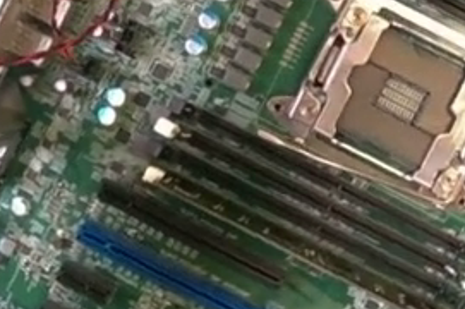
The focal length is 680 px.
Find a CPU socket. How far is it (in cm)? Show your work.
Position in the image: (402, 96)
Endpoints: (363, 175), (436, 21)
Span in the image = sqrt((436 - 363)^2 + (175 - 21)^2) = 170 px
Real span ≈ 7.6 cm
Depth = focal length * real span / span in the image = 680 * 7.6 / 170 = 30.4 cm
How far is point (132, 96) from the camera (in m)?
0.303
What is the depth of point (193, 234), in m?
0.293
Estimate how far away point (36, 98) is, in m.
0.304
